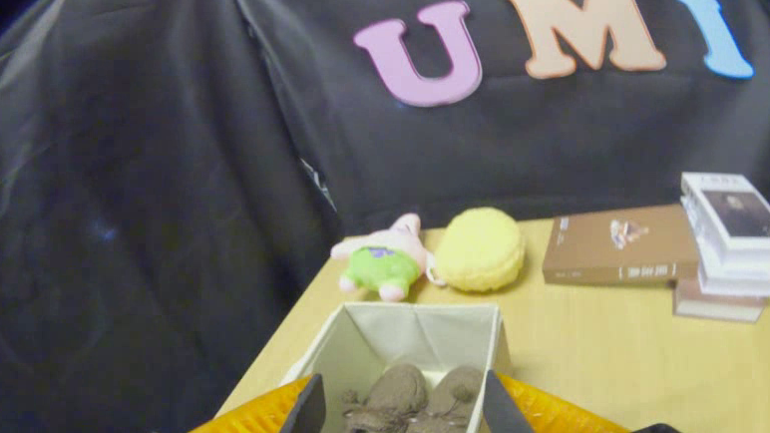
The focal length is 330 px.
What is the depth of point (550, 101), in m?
0.632
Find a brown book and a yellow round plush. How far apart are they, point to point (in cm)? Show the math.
Brown book: pixel (620, 246), depth ≈ 46.5 cm
Yellow round plush: pixel (483, 241), depth ≈ 53.5 cm
Offset in the image plane ≈ 23.0 cm
Depth offset = 53.5 - 46.5 = 7.0 cm
Total distance = √(offset in the image plane² + depth offset²) = √(23.0² + 7.0²) = 24.0 cm
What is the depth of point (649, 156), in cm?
60.0
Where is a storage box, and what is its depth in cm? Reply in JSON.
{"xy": [376, 334], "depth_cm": 41.0}
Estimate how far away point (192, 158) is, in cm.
60.9
